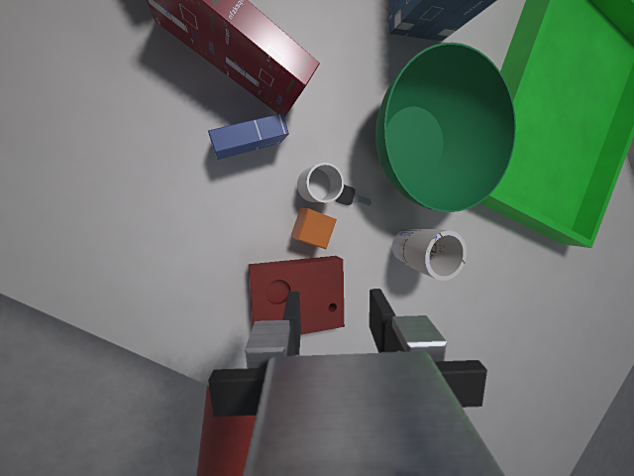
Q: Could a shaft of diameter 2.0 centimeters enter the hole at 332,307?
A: No.
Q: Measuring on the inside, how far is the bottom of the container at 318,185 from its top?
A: About 3.2 centimeters.
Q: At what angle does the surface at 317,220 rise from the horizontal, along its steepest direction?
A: About 0°.
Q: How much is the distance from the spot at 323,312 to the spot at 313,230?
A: About 9.0 centimeters.
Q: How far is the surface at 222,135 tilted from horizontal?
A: About 0°.
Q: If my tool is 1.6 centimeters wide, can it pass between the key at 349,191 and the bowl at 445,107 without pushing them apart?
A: Yes.
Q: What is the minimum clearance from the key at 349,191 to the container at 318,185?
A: About 0.8 centimeters.
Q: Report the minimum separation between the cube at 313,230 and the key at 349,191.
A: About 2.0 centimeters.
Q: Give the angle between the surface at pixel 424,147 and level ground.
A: About 0°.
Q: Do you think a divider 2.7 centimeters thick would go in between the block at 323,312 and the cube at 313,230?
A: No.
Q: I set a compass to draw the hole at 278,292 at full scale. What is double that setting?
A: About 2.5 centimeters.
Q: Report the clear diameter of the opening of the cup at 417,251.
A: About 4.1 centimeters.
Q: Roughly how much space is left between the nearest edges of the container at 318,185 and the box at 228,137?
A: About 3.5 centimeters.
